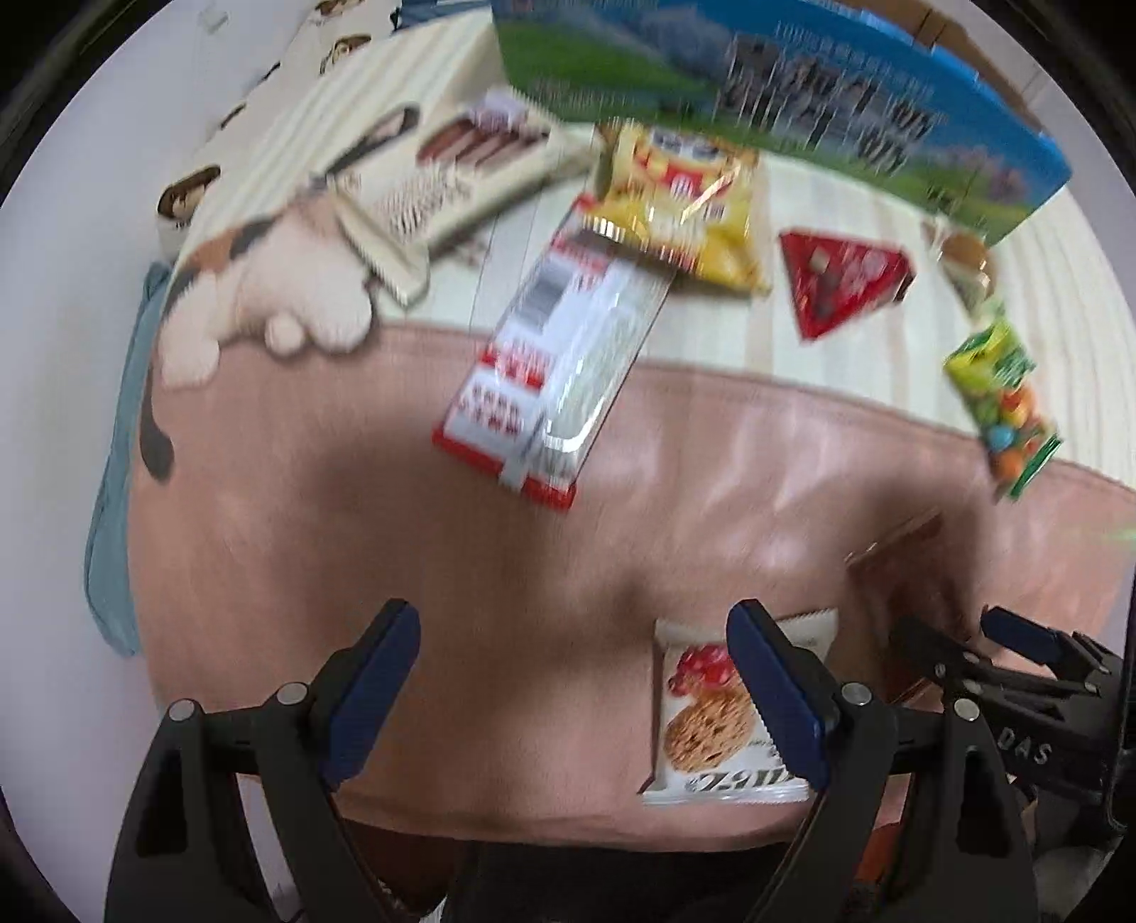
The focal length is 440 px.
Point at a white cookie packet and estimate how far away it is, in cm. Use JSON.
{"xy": [708, 718], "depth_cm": 17.1}
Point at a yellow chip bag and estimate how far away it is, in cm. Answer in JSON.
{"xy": [675, 204], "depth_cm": 15.5}
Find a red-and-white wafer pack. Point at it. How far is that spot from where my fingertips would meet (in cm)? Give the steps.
Where the fingertips would meet: at (570, 597), depth ~ 13.1 cm
Red-and-white wafer pack: at (554, 368), depth ~ 17.4 cm
Forward = object depth - fingertip depth = 17.4 - 13.1 = 4.3 cm
Right of the fingertips ~ -0.7 cm
Down from the fingertips ~ -8.2 cm
Straight-line distance = sqrt(forward**2 + right**2 + down**2) = sqrt(4.3**2 + (-0.7)**2 + (-8.2)**2) = 9.3 cm
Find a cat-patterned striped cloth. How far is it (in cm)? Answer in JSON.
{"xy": [284, 283], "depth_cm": 17.0}
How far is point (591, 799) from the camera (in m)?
0.18
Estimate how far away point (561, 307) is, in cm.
17.4
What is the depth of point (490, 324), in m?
0.17
